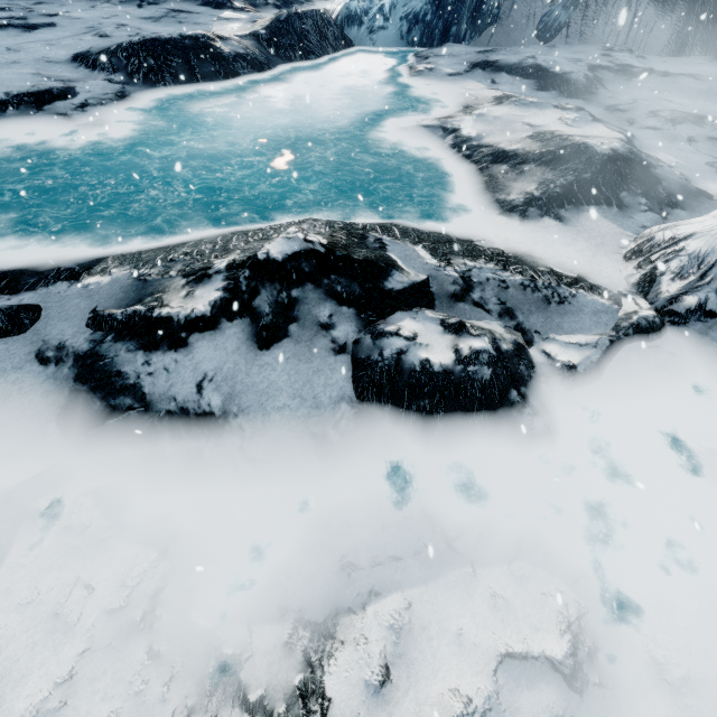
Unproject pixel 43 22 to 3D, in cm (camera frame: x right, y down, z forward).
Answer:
(-1317, -1402, 1498)

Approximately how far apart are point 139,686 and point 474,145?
10.8 meters

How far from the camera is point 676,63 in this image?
15.3 metres

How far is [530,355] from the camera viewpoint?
4523mm

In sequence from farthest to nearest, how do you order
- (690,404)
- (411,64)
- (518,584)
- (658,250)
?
(411,64)
(658,250)
(690,404)
(518,584)

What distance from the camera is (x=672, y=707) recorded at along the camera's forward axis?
2.61m

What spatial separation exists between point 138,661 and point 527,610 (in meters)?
2.98

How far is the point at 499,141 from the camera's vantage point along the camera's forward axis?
8.70 metres

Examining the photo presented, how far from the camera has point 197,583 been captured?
303cm

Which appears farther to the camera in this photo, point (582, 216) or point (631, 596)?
point (582, 216)

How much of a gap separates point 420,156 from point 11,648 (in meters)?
10.4

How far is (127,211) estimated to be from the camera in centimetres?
692

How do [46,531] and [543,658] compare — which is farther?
[46,531]

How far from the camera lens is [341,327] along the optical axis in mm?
4242

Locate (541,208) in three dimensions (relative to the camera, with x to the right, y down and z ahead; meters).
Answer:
(3.52, -2.87, 6.88)

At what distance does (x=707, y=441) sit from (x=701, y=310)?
2005 millimetres

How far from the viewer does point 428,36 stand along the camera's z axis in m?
16.9

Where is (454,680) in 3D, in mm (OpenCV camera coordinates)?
(677, 2278, 2535)

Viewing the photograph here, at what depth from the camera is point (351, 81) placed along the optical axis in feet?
45.2

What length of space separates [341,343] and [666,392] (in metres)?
4.10

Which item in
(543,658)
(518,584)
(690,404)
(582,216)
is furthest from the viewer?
(582,216)

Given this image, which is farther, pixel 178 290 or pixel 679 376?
pixel 679 376

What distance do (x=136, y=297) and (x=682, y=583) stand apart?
6414 millimetres
